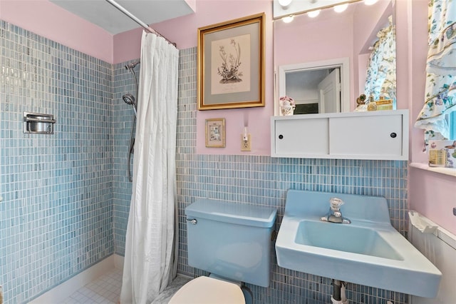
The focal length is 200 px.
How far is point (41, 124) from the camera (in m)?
1.379
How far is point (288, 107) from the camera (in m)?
1.234
